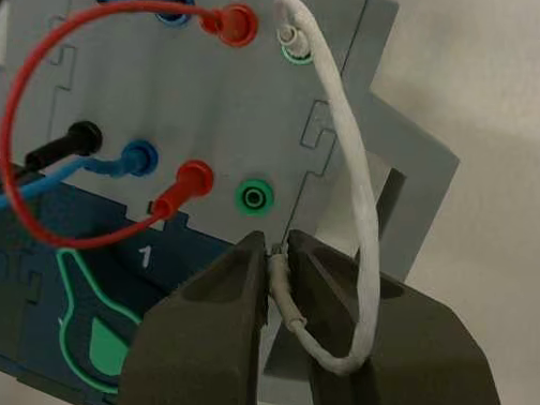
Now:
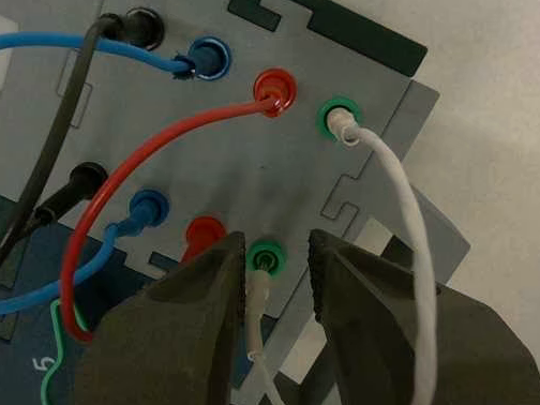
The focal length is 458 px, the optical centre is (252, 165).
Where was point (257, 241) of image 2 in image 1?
[243, 180]
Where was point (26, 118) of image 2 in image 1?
[25, 88]
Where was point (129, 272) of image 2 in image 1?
[132, 226]
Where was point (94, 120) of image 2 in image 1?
[82, 80]
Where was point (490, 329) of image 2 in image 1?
on the gripper
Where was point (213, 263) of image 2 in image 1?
on the gripper
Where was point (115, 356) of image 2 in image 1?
on the gripper
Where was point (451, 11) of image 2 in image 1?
out of view
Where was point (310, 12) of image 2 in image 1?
out of view
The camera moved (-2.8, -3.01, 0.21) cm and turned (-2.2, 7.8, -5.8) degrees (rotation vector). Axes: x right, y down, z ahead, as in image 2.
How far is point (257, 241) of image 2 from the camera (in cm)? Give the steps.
In image 1: (243, 180)
Lens distortion: small
Without the rotation = (243, 180) rotated by (2.2, -7.8, 5.8) degrees = (180, 158)
Disparity in y = 158 - 241 = -83 px
Pixels from centre = 158 - 165 = -7 px
Depth = (focal length · move down - pixels from centre · move ahead) / disparity = (458 · (-3.01) - (-7) · 0.21) / (-83) = (-1378.58 - (-1.47)) / (-83) = -1377.11 / (-83) = 16.6 cm
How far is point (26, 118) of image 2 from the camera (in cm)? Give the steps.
In image 1: (25, 88)
Lens distortion: small
Without the rotation = (25, 88) rotated by (2.2, -7.8, 5.8) degrees = (-50, 35)
Disparity in y = 35 - 118 = -83 px
Pixels from centre = 35 - 165 = -130 px
Depth = (focal length · move down - pixels from centre · move ahead) / disparity = (458 · (-3.01) - (-130) · 0.21) / (-83) = (-1378.58 - (-27.3)) / (-83) = -1351.28 / (-83) = 16.3 cm
